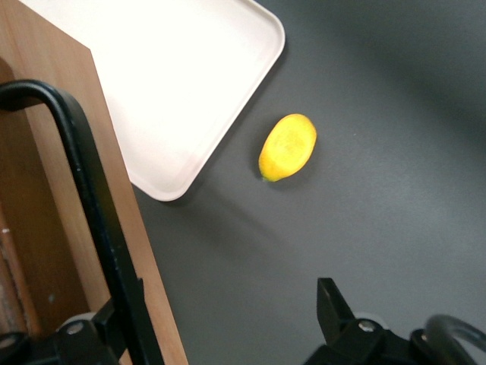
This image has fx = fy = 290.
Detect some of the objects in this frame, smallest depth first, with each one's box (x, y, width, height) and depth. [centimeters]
- wooden drawer: [0, 0, 187, 365]; 12.1 cm
- yellow lemon: [258, 113, 59, 69]; 33.1 cm
- white tray: [22, 0, 263, 201]; 36.7 cm

